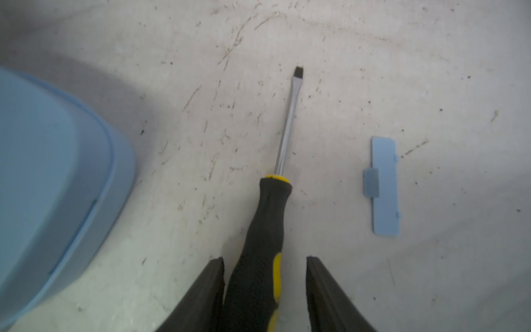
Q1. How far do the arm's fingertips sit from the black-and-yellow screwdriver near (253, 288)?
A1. about 1.4 centimetres

